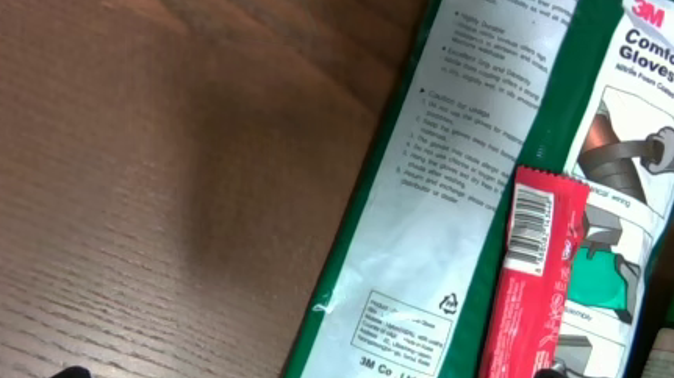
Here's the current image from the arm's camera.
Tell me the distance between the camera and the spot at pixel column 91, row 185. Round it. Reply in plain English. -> The spot at pixel column 91, row 185 sits 7 inches from the camera.
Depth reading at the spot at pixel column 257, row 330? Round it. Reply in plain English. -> The range from the camera to the spot at pixel column 257, row 330 is 8 inches.
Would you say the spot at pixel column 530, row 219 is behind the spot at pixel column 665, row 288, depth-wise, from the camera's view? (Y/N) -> N
